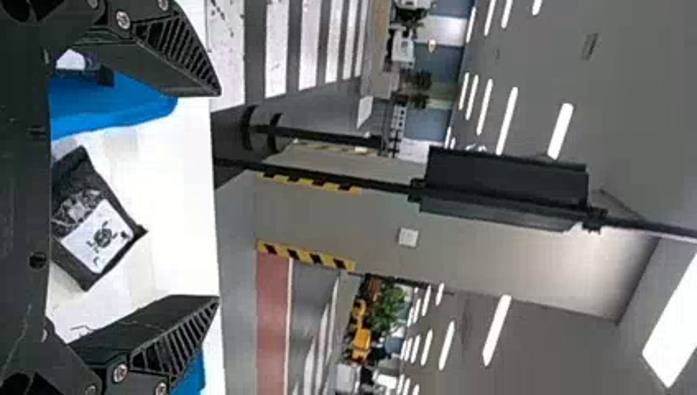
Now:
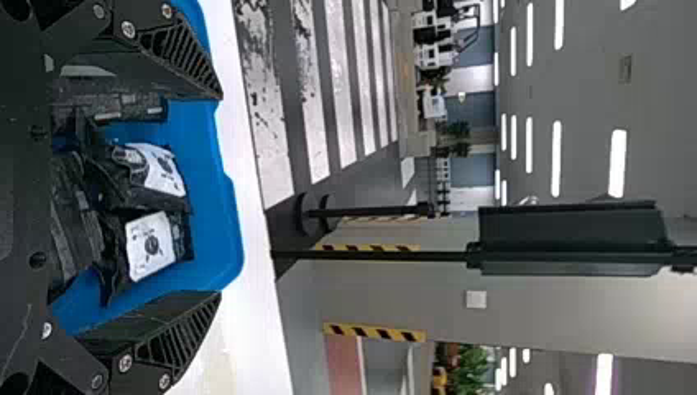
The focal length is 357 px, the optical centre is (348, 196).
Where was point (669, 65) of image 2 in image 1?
[627, 48]
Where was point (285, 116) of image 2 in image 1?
[245, 13]
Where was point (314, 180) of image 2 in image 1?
[268, 94]
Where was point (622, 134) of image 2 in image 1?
[569, 108]
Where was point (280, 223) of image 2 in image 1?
[225, 131]
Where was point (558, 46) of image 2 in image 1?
[534, 12]
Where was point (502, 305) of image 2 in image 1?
[430, 246]
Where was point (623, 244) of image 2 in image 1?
[551, 199]
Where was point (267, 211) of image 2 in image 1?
[213, 114]
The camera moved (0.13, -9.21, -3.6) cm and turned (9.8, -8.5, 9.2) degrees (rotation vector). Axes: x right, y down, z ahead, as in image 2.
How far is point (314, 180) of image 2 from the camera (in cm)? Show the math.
Match in image 1: (268, 94)
Lens distortion: small
With the camera's turn undone = (268, 94) rotated by (-9.8, 8.5, -9.2) degrees = (314, 168)
Parallax in y = 168 − 180 = -12 px
Pixels from centre = 168 − 196 = -28 px
Depth = (focal length × move down − pixels from centre × move ahead) / parallax = (357 × (-9.21) − (-28) × (-3.6)) / (-12) = (-3287.97 − 100.8) / (-12) = -3388.77 / (-12) = 282.4 cm
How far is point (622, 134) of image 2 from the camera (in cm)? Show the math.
Match in image 1: (569, 108)
Lens distortion: small
With the camera's turn undone = (569, 108) rotated by (-9.8, 8.5, -9.2) degrees = (626, 124)
Parallax in y = 124 − 134 = -10 px
Pixels from centre = 124 − 196 = -72 px
Depth = (focal length × move down − pixels from centre × move ahead) / parallax = (357 × (-9.21) − (-72) × (-3.6)) / (-10) = (-3287.97 − 259.2) / (-10) = -3547.17 / (-10) = 354.7 cm
